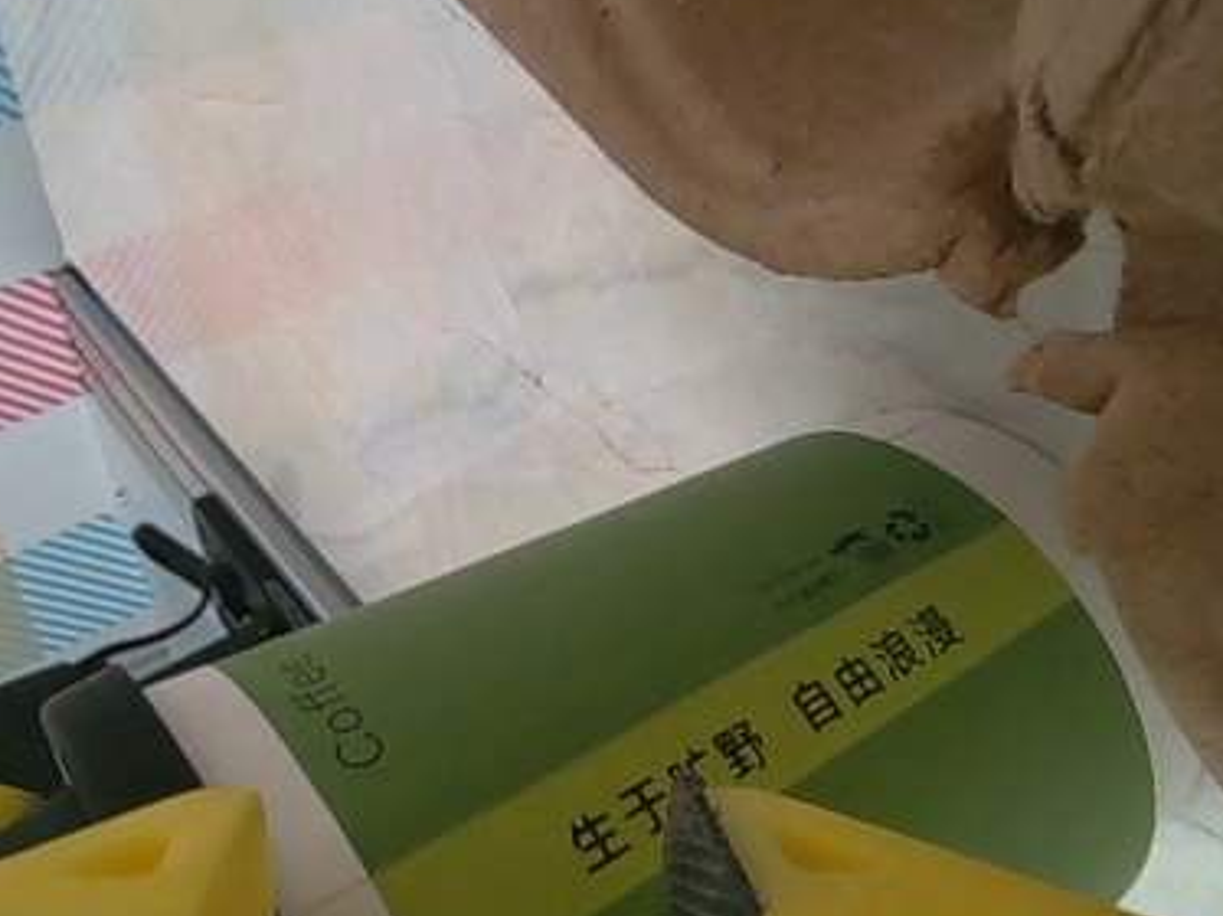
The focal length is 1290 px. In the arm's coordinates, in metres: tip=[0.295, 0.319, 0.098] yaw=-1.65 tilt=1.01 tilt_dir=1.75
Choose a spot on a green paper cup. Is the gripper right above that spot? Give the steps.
Green paper cup: at (848, 619)
Spot straight below the gripper: (1198, 409)
Gap right in the image ~ -0.008 m
Gap up in the image ~ -0.014 m
Image right, in the arm's axes = (cos(yaw), sin(yaw)) = (cos(-1.65), sin(-1.65)) = (-0.079, -0.997)
Image up, in the arm's axes = (-sin(yaw), cos(yaw)) = (0.997, -0.079)
Move = gap right * image right + gap up * image up = -0.008 * (-0.079, -0.997) + (-0.014) * (0.997, -0.079) = (-0.013, 0.009) m
Target = tip + move = (0.295, 0.319) + (-0.013, 0.009) = (0.282, 0.328) m
Length of the move = sqrt((-0.013)**2 + 0.009**2) = 0.016 m
Lined up (within 0.02 m)? 0.016 < 0.02, so yes
